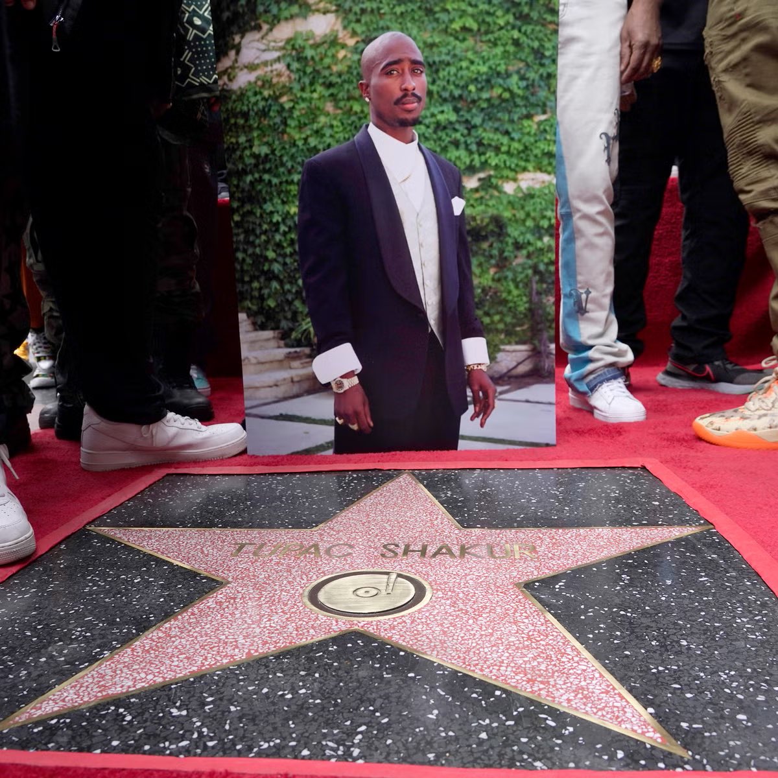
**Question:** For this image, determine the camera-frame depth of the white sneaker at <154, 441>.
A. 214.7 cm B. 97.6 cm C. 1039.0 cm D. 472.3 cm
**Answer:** A. 214.7 cm

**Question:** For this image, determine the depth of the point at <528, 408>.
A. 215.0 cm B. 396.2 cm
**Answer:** A. 215.0 cm

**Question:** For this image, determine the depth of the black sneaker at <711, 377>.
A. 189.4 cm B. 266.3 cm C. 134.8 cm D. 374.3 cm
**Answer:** B. 266.3 cm

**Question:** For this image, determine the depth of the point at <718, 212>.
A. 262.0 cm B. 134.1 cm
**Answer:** A. 262.0 cm

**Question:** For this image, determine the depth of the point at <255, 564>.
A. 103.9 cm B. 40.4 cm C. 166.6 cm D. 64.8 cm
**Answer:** C. 166.6 cm

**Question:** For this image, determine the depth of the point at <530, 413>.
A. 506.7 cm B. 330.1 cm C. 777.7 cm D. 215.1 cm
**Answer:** D. 215.1 cm

